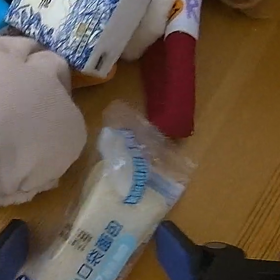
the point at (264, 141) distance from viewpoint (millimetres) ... 191
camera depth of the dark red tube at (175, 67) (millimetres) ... 165
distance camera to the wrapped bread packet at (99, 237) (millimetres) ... 143
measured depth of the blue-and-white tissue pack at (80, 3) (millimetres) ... 141
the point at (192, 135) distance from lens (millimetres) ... 186
